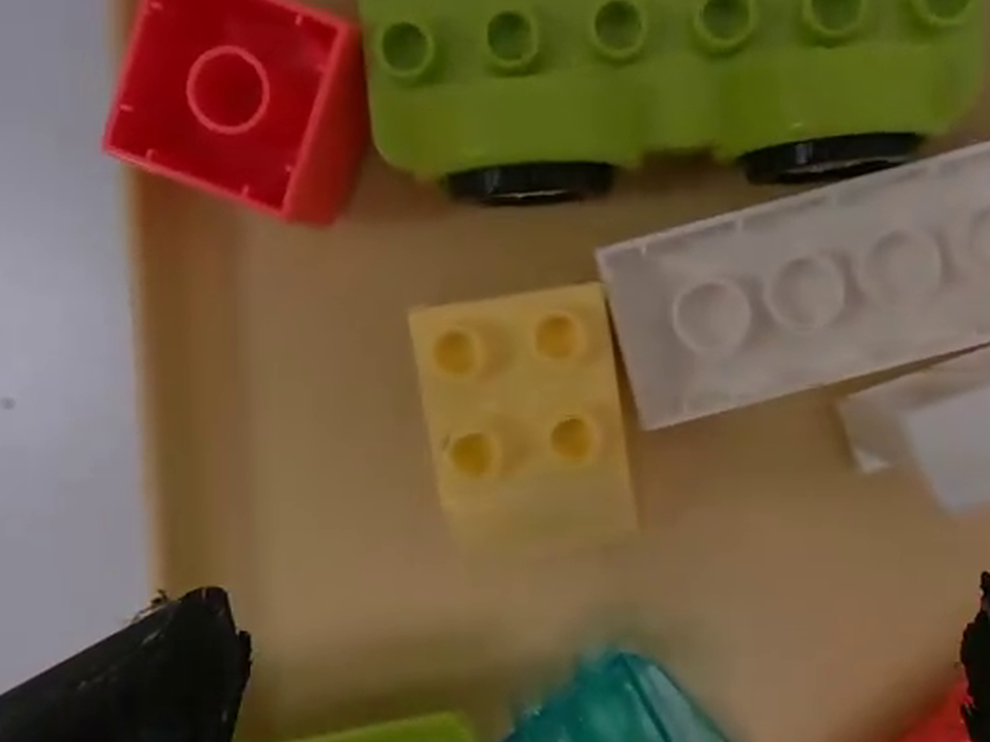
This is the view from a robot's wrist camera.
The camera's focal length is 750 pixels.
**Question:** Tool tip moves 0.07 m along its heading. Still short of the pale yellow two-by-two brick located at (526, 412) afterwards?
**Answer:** no

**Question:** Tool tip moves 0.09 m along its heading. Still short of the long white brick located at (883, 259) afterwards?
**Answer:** no

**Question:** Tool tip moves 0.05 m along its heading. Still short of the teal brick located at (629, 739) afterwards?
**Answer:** no

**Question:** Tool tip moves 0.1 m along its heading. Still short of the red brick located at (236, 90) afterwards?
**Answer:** no

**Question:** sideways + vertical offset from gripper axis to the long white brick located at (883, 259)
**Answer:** Shift 4.8 cm right and 3.3 cm up.

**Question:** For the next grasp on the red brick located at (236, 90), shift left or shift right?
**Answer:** Left for the red brick located at (236, 90).

